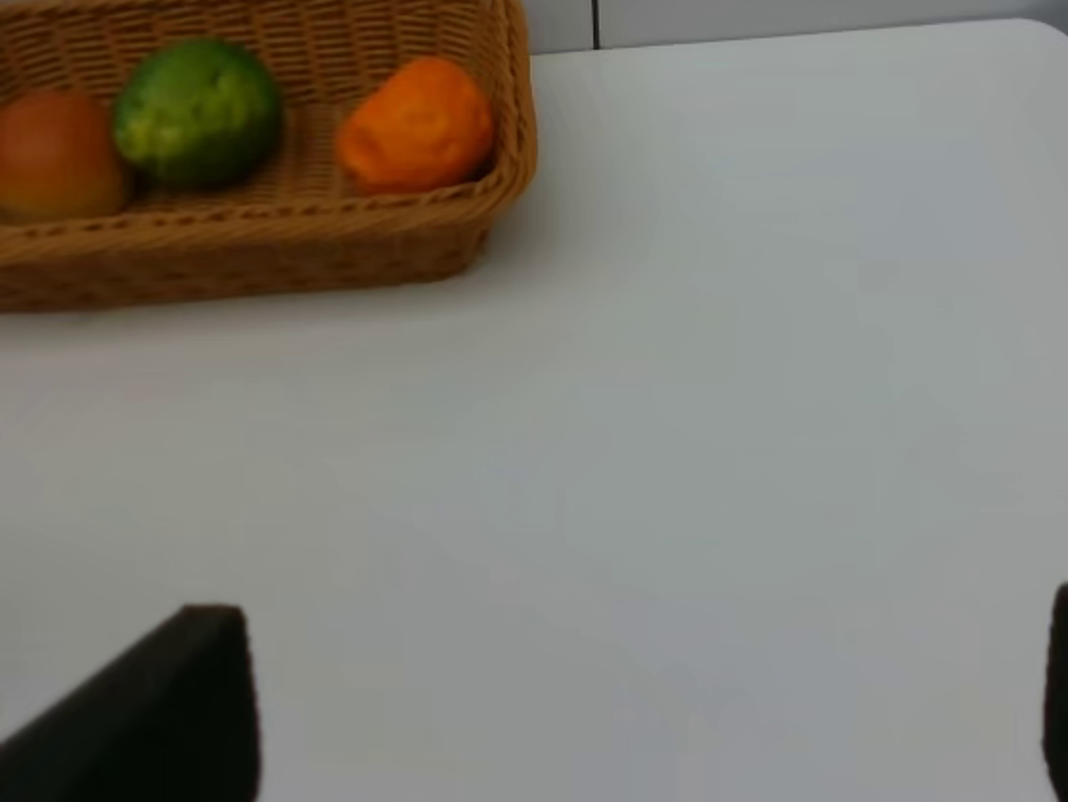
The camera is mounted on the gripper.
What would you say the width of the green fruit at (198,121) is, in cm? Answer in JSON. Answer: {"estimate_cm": 7.7}
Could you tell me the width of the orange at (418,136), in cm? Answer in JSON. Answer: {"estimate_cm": 7.2}
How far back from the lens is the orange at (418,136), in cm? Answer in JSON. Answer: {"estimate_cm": 51.4}
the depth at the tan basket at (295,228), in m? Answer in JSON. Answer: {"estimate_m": 0.485}
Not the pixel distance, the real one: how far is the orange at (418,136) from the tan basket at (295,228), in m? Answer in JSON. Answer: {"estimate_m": 0.070}
